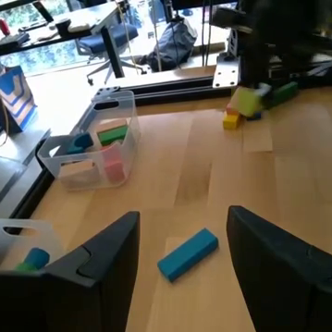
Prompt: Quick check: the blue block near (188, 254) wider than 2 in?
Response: no

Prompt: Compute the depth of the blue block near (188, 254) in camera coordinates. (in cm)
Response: approximately 35.2 cm

